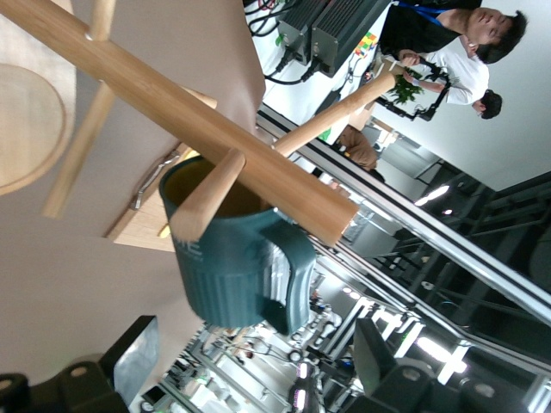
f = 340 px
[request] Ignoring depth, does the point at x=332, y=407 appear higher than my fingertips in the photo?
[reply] no
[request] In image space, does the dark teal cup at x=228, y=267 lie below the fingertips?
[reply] no
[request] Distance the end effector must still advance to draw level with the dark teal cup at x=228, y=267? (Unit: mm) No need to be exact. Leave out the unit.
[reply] 19
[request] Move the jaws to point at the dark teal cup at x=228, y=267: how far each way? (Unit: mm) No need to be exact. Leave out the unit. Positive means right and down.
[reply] [-16, -30]
